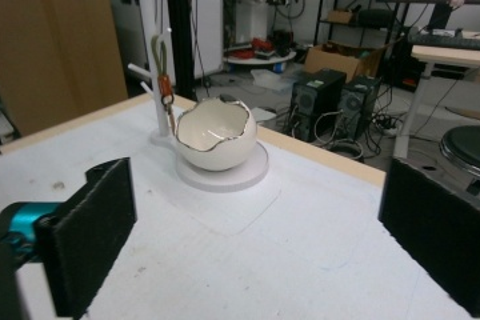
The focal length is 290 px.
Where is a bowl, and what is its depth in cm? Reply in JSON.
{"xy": [215, 128], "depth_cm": 51.6}
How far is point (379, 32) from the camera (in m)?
2.833
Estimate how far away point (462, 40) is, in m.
1.300
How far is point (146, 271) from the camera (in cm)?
34.4
